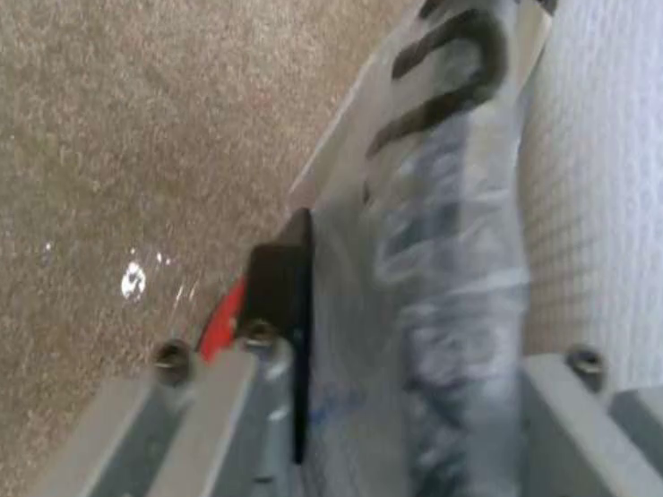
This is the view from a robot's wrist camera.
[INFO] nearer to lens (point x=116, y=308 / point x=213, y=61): point x=116, y=308
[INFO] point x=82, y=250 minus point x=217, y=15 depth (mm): -92
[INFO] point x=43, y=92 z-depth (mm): 260
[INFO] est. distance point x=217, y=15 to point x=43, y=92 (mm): 143
